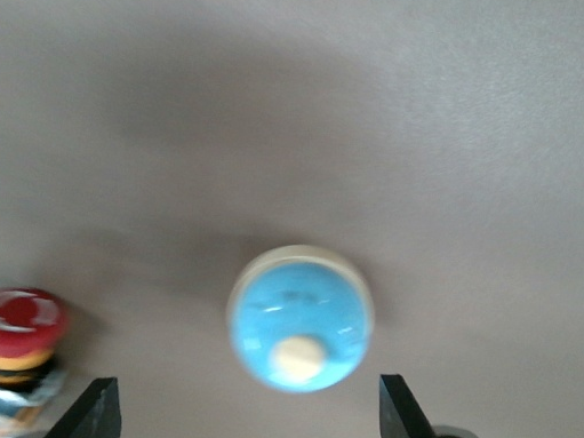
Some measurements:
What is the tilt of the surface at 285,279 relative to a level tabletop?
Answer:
68 degrees
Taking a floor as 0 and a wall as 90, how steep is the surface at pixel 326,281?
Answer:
71 degrees
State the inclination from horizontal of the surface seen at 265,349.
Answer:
22 degrees
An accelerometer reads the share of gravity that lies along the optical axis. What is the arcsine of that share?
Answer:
72 degrees
